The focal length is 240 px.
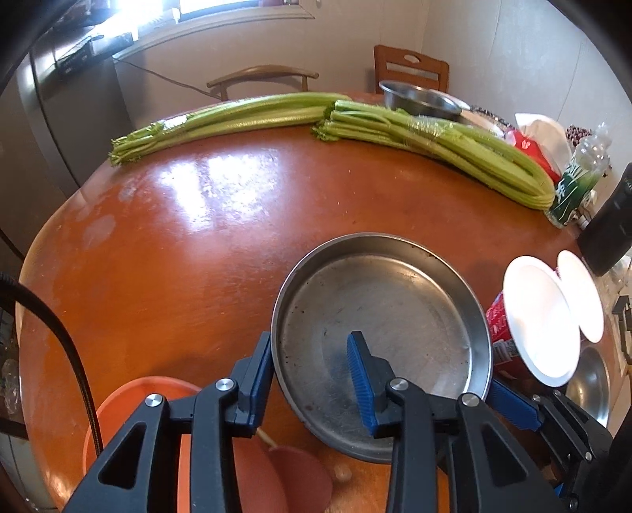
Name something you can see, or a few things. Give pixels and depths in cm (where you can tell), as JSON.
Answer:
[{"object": "orange bowl", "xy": [117, 416]}, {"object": "round steel plate", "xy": [391, 311], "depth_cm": 14.9}, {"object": "steel bowl", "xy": [418, 98]}, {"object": "tissue pack", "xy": [529, 146]}, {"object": "brown round table", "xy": [189, 244], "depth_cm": 20.2}, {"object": "green bottle", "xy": [577, 181]}]

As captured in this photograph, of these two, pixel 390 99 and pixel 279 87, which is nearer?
pixel 390 99

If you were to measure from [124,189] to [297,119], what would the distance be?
0.28 m

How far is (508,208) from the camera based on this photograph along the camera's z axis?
26.3 centimetres

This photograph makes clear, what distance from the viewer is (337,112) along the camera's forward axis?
0.964ft

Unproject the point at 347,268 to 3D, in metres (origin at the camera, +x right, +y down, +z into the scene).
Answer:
(0.022, -0.004, 0.158)

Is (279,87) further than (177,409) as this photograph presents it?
Yes

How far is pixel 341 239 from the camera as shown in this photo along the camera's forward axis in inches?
6.12

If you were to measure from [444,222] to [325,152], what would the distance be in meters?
0.17

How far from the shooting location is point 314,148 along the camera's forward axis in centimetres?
29.3

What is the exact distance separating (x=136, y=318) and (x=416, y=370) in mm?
215

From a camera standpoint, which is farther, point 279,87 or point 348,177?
point 279,87

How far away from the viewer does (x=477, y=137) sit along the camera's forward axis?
0.26m

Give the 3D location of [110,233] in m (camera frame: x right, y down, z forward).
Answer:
(-0.240, -0.049, 0.209)

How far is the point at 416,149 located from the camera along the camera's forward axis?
11.65 inches

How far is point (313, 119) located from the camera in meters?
0.32

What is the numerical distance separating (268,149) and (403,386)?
0.31 meters

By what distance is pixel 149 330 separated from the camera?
15.7 cm
